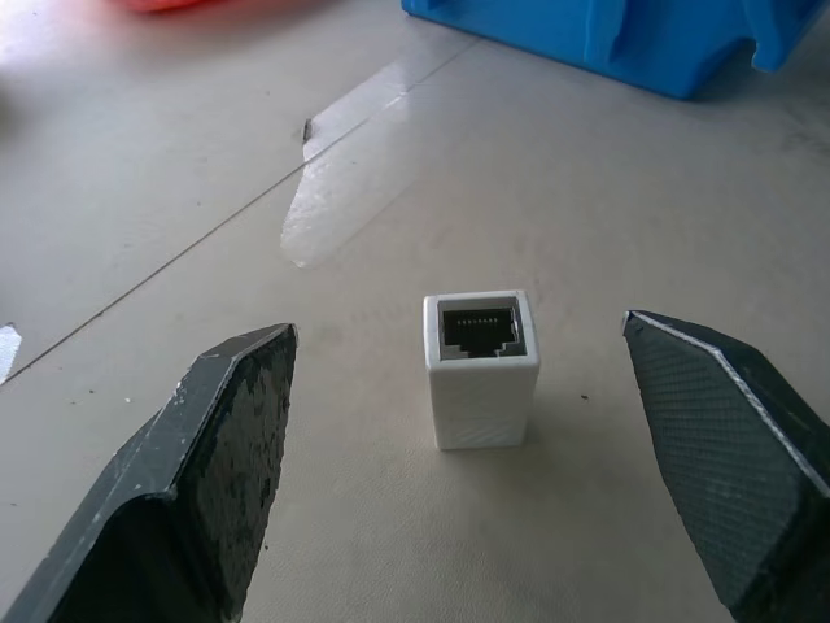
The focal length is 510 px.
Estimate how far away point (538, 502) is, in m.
0.112
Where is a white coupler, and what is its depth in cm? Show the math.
Location: (480, 365)
Opposite edges: (428, 373), (538, 366)
Size in pixels = sqrt((538 - 428)^2 + (373 - 366)^2) = 110 px
True size ≈ 2.0 cm
Depth = focal length * true size / size in pixels = 510 * 2.0 / 110 = 9.3 cm
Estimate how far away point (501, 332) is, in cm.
10.5
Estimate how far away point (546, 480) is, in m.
0.115
